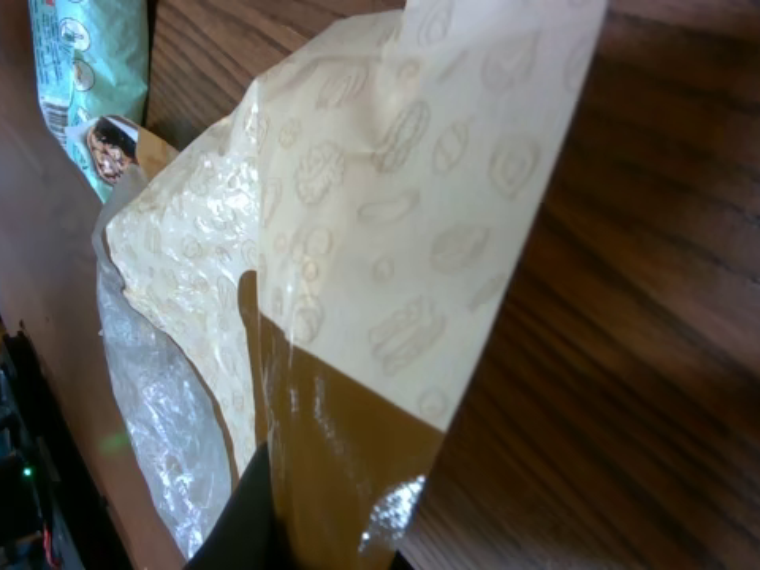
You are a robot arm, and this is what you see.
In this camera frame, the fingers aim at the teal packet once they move up.
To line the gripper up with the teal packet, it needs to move 87 mm left.
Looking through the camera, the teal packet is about 197 mm away.
